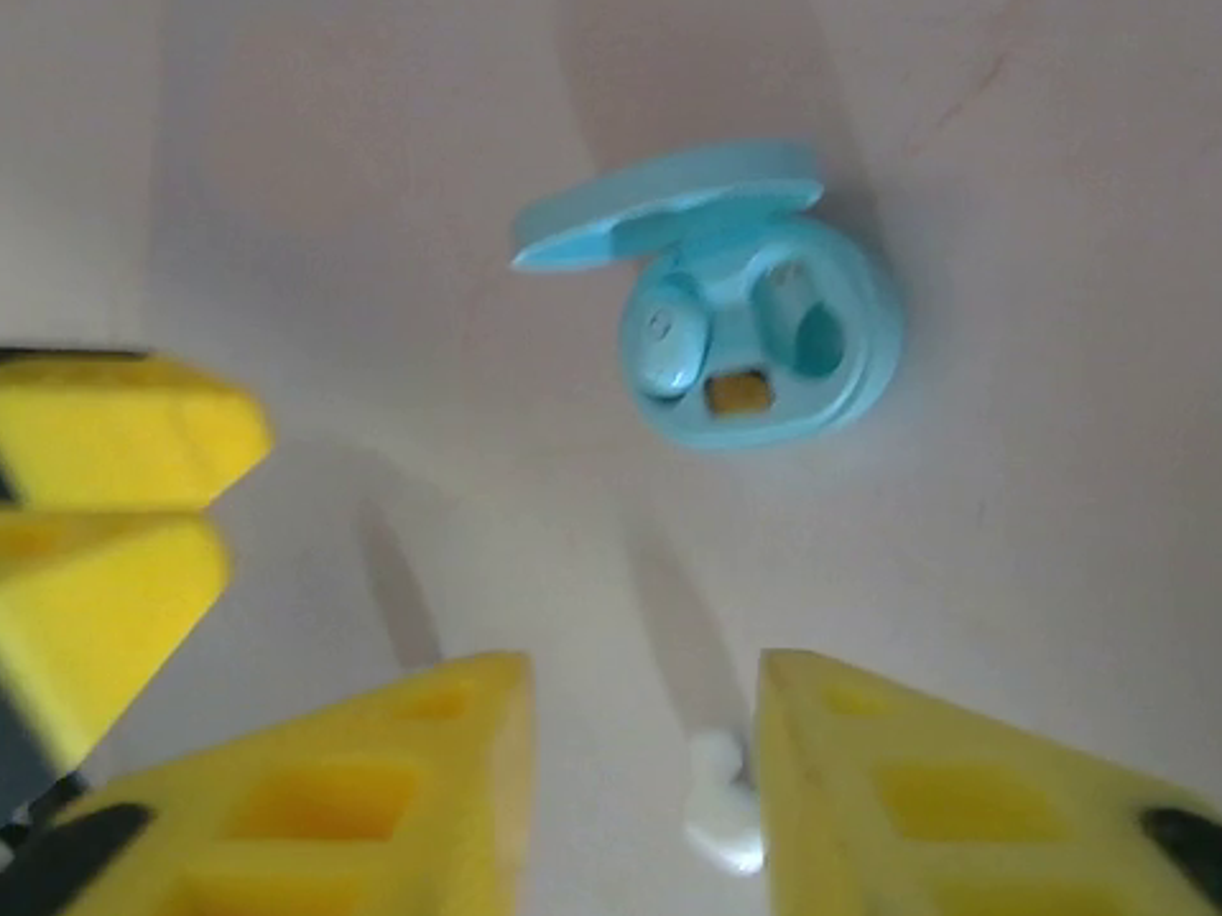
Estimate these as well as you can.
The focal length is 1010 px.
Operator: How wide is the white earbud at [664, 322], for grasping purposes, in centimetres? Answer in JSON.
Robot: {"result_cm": 1.7}
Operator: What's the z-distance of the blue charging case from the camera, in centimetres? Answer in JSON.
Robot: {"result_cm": 18.5}
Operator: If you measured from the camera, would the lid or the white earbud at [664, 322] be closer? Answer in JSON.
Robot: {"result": "lid"}
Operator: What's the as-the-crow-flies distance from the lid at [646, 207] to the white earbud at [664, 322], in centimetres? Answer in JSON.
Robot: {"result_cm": 3.6}
